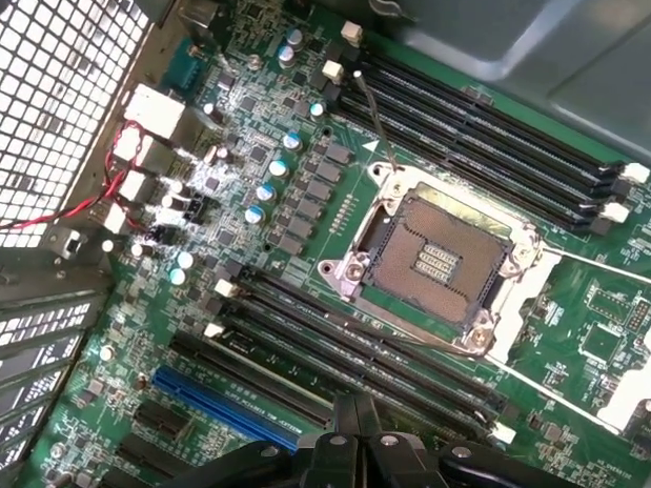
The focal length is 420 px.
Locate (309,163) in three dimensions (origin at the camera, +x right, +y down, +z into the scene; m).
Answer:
(-0.008, -0.041, 0.213)

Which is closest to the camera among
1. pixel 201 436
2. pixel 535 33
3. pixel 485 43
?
pixel 535 33

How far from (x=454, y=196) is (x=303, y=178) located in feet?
0.254

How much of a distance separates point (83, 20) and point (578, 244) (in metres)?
0.236

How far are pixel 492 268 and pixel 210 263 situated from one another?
0.144 meters

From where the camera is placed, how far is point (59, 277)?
0.623ft

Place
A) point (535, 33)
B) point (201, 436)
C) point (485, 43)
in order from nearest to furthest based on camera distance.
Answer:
point (535, 33), point (485, 43), point (201, 436)

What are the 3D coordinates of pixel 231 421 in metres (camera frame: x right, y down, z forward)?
(-0.047, 0.088, 0.204)

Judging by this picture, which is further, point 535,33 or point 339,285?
point 339,285

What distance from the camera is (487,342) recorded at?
0.666 ft

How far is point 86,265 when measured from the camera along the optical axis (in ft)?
0.691

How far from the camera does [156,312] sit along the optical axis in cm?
21.6

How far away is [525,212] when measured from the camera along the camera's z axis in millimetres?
208

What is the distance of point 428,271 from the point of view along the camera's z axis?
0.688 feet

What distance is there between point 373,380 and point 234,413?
0.236ft

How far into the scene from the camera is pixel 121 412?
0.707 ft

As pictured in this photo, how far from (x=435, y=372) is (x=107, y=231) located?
182mm

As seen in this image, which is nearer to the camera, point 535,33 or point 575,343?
point 535,33

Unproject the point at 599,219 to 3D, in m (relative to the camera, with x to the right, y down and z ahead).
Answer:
(0.126, -0.011, 0.188)

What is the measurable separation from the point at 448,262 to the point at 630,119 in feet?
0.332

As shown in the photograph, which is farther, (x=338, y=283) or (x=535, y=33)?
(x=338, y=283)

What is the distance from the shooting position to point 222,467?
89 millimetres

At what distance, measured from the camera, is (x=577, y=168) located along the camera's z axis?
0.675 feet
